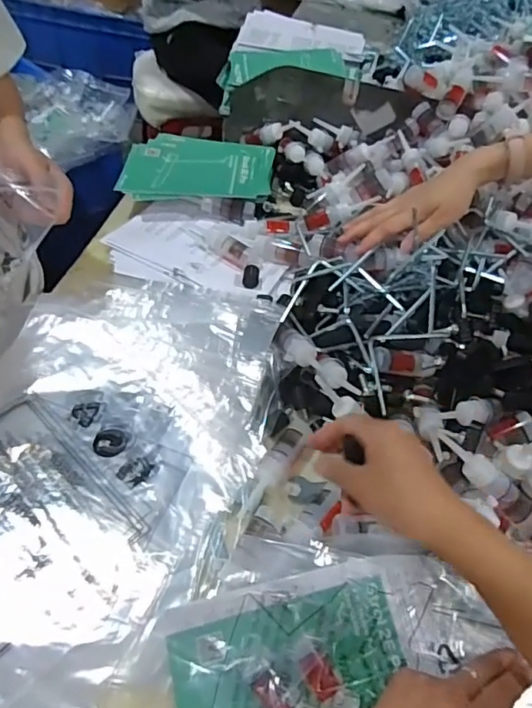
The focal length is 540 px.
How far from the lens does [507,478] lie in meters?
0.457

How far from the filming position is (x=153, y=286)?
631 mm

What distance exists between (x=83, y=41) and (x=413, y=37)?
166.1cm

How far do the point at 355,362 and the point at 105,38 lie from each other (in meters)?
2.167

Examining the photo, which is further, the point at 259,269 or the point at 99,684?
the point at 259,269

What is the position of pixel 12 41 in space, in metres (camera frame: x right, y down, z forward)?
(-0.318, -0.393, 0.680)

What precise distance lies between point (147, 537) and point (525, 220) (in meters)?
0.550

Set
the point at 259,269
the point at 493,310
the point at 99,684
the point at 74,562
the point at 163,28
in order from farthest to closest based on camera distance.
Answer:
the point at 163,28 → the point at 259,269 → the point at 493,310 → the point at 74,562 → the point at 99,684

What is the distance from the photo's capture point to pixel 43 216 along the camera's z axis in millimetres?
540

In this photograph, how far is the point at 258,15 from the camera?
103.1 centimetres

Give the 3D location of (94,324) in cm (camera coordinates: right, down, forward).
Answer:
(-18.8, -3.2, 59.2)

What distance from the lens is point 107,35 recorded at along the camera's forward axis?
7.049ft

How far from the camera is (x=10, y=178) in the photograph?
21.27 inches

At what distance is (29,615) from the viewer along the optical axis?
0.411 metres

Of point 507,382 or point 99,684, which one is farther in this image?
point 507,382

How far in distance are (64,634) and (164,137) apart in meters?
0.675

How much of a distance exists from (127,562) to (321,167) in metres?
0.595

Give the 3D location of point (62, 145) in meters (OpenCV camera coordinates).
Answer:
(-0.527, -0.541, 1.404)

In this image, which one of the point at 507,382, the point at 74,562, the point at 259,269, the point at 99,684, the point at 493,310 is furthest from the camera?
the point at 259,269

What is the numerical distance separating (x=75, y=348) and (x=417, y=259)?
1.274ft

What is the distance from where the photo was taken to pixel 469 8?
1034 millimetres

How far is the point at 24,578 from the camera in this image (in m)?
0.427

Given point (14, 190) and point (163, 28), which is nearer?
point (14, 190)
